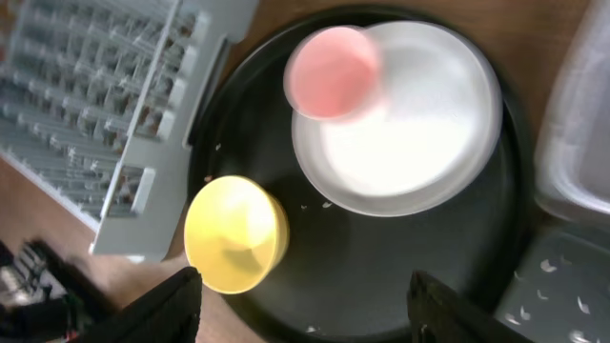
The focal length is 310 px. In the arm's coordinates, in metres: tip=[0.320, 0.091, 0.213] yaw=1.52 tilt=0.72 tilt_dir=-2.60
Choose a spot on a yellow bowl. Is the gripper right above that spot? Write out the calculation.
Yellow bowl: pixel (235, 227)
Going straight down, the gripper lands at: (405, 239)
Offset right in the picture ~ -0.193 m
Offset up in the picture ~ 0.008 m
Picture right, in the arm's axes = (cos(yaw), sin(yaw)) = (cos(1.52), sin(1.52)) = (0.051, 0.999)
Picture up, in the arm's axes = (-sin(yaw), cos(yaw)) = (-0.999, 0.051)
Move = offset right * picture right + offset up * picture up = -0.193 * (0.051, 0.999) + 0.008 * (-0.999, 0.051) = (-0.018, -0.192) m
New position = tip + move = (0.320, 0.091) + (-0.018, -0.192) = (0.302, -0.101) m
Distance to move = sqrt((-0.018)**2 + (-0.192)**2) = 0.193 m
Lined up (within 0.02 m)? 0.193 >= 0.02, so no
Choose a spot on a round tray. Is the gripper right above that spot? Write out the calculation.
Round tray: pixel (329, 298)
Going straight down, the gripper lands at: (405, 239)
Offset right in the picture ~ -0.078 m
Offset up in the picture ~ -0.063 m
Picture right, in the arm's axes = (cos(yaw), sin(yaw)) = (cos(1.52), sin(1.52)) = (0.051, 0.999)
Picture up, in the arm's axes = (-sin(yaw), cos(yaw)) = (-0.999, 0.051)
Move = offset right * picture right + offset up * picture up = -0.078 * (0.051, 0.999) + (-0.063) * (-0.999, 0.051) = (0.059, -0.081) m
New position = tip + move = (0.320, 0.091) + (0.059, -0.081) = (0.379, 0.010) m
Distance to move = sqrt(0.059**2 + (-0.081)**2) = 0.100 m
Lined up (within 0.02 m)? 0.100 >= 0.02, so no
